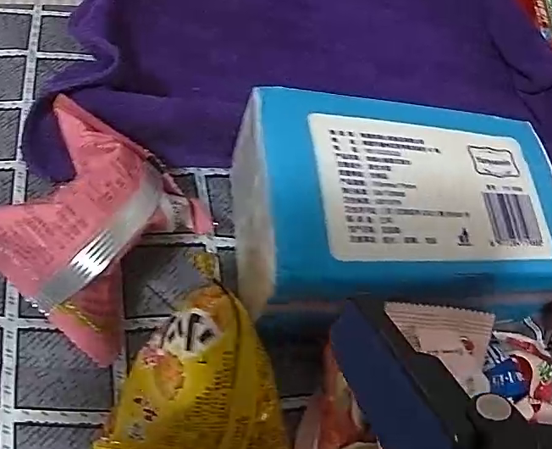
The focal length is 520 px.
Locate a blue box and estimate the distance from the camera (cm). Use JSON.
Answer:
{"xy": [403, 191], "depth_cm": 19.8}

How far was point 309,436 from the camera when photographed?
189 mm

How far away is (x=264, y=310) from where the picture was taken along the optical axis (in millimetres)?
184

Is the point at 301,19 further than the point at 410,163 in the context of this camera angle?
Yes

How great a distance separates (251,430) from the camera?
0.167 m

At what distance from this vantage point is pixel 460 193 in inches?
8.15

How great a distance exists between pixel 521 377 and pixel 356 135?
129 millimetres

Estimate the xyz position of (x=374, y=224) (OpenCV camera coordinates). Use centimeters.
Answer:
(3.6, 0.0, 18.7)

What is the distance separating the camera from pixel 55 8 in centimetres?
28.1

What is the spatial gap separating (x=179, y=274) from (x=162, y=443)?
0.246ft

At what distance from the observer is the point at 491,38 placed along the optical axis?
0.387m

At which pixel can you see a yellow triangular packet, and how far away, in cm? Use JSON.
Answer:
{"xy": [199, 396], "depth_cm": 15.5}

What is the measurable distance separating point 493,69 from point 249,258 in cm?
28.4

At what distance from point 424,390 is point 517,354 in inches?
6.33

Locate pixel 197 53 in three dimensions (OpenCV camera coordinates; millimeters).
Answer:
(-43, -99, 289)

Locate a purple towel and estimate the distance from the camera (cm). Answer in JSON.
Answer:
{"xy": [293, 22], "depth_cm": 33.2}

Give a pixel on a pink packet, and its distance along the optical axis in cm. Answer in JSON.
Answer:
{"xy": [73, 233], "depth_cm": 15.9}

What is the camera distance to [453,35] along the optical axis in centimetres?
38.3

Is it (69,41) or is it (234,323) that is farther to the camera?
(69,41)

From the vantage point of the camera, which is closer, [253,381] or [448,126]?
[253,381]

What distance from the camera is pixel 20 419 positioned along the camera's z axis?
0.164 metres
